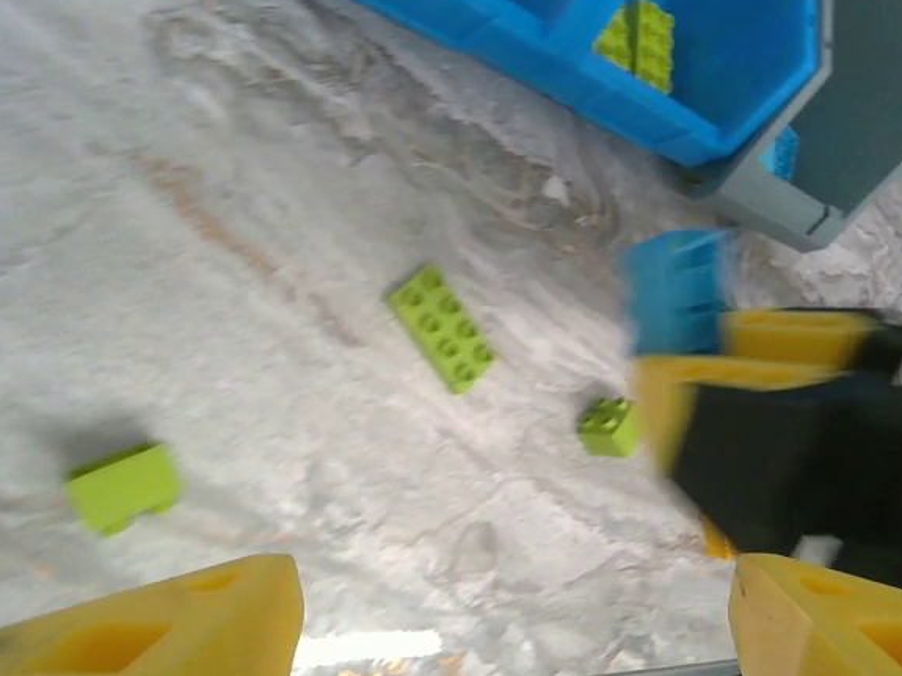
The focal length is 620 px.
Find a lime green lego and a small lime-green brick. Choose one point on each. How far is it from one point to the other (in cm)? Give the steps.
Lime green lego: pixel (452, 341), depth ≈ 31.6 cm
Small lime-green brick: pixel (609, 425), depth ≈ 36.3 cm
Offset in the image plane ≈ 10.1 cm
Depth offset = 36.3 - 31.6 = 4.7 cm
Distance = √(offset in the image plane² + depth offset²) = √(10.1² + 4.7²) = 11.1 cm
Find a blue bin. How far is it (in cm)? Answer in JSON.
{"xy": [747, 33], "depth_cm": 38.0}
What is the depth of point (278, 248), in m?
0.277
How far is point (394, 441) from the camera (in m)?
0.307
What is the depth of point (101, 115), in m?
0.238
